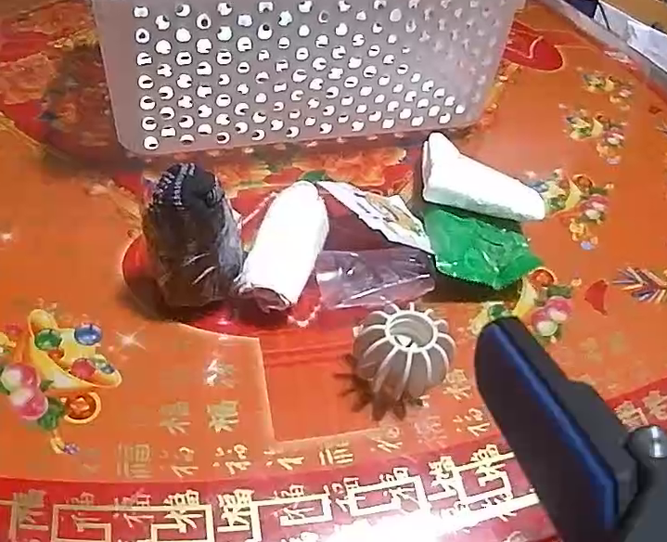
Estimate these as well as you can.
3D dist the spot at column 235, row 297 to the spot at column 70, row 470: 0.122 m.
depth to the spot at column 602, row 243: 0.352 m.
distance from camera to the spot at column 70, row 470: 0.211 m.
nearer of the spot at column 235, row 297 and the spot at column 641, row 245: The spot at column 235, row 297.
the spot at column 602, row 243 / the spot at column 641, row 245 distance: 0.033 m.
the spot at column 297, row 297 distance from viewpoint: 0.274 m.
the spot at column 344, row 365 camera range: 0.272 m.
